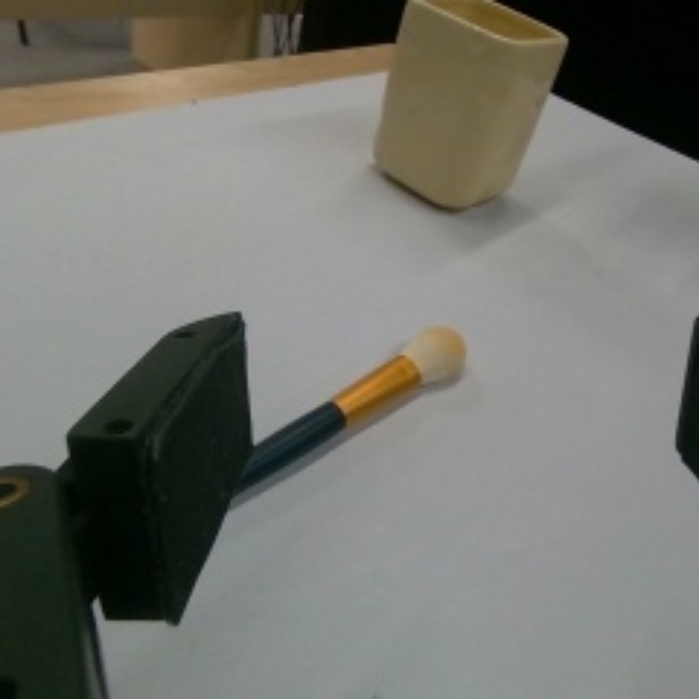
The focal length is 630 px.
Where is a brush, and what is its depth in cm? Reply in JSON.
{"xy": [429, 359], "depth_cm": 27.8}
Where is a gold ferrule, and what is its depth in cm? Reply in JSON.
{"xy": [394, 377], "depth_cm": 26.7}
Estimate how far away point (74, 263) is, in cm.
29.4
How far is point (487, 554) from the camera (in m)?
0.226
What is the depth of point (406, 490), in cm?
23.9
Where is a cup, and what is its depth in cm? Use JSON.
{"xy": [476, 53], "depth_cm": 35.4}
